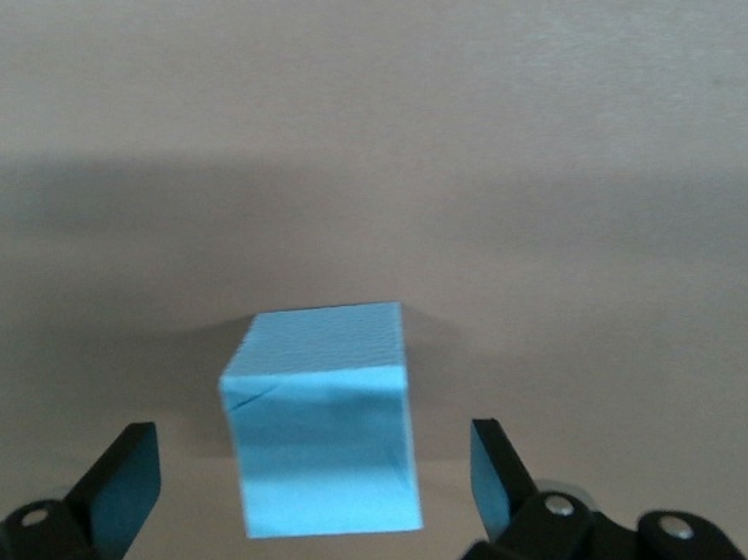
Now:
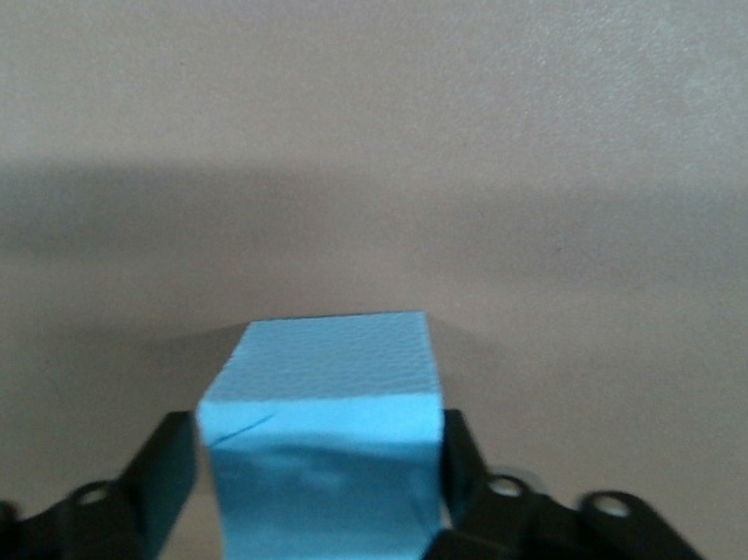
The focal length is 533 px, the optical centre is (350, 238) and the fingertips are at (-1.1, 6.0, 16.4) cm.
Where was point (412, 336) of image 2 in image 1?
[387, 322]
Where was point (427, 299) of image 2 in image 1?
[408, 288]
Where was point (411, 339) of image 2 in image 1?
[386, 325]
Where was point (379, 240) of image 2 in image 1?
[373, 231]
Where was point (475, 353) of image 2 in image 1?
[439, 334]
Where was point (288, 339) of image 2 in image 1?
[288, 327]
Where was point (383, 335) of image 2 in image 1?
[364, 322]
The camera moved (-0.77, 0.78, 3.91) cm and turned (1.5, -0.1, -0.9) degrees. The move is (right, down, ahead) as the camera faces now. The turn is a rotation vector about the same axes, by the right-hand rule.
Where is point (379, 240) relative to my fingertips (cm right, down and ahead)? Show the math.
In image 1: (373, 231)
Lens distortion: small
Without the rotation = (373, 231) rotated by (-1.5, 0.1, 0.9) degrees = (374, 245)
Parallax in x = 374 - 379 = -5 px, too small to triangulate
Depth by eye: about 17.4 cm
Right of the camera = (x - centre x) * depth / focal length = (379 - 350) * 17.4 / 533 = 0.9 cm
Down from the camera = (y - centre y) * depth / focal length = (240 - 238) * 17.4 / 533 = 0.1 cm
Offset = (right, down, depth) - fingertips = (0.9, 0.1, 17.4) - (-1.1, 6.0, 16.4) = (2.0, -5.9, 1.0) cm
Would the fingertips close on that exact spot? no
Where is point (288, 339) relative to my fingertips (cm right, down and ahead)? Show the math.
In image 1: (288, 327)
Lens distortion: small
Without the rotation = (288, 327) rotated by (-1.5, 0.1, 0.9) degrees = (287, 340)
Parallax in x = 287 - 288 = -1 px, too small to triangulate
Depth by eye: about 16.1 cm
Right of the camera = (x - centre x) * depth / focal length = (288 - 350) * 16.1 / 533 = -1.9 cm
Down from the camera = (y - centre y) * depth / focal length = (339 - 238) * 16.1 / 533 = 3.1 cm
Offset = (right, down, depth) - fingertips = (-1.9, 3.1, 16.1) - (-1.1, 6.0, 16.4) = (-0.8, -2.9, -0.3) cm
Would the fingertips close on that exact spot? no
